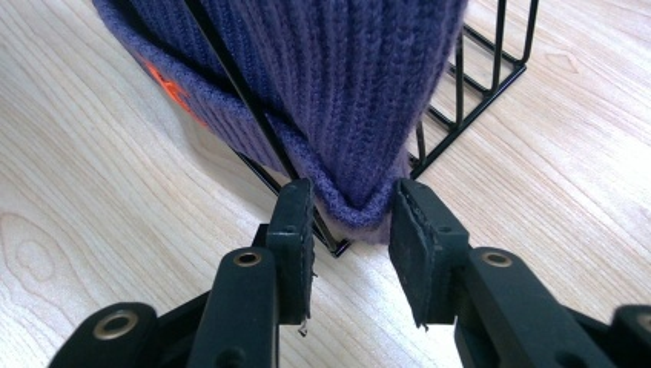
The camera's distance to the beanie @ (330, 75) comes out to 8.2 cm.
The camera's distance to point (83, 29) comes out to 20.6 cm.
The camera's distance to point (56, 296) comes out to 15.3 cm.
The camera's distance to point (631, 293) comes out to 15.5 cm.
The camera's distance to point (364, 152) comes out to 9.6 cm.
The camera's distance to point (36, 120) comes out to 18.4 cm.
Relative to the camera, point (573, 124) is deeper than point (321, 235) by 2.8 cm.
As the crow flies, point (631, 293) to the beanie @ (330, 75) is 17.8 cm.
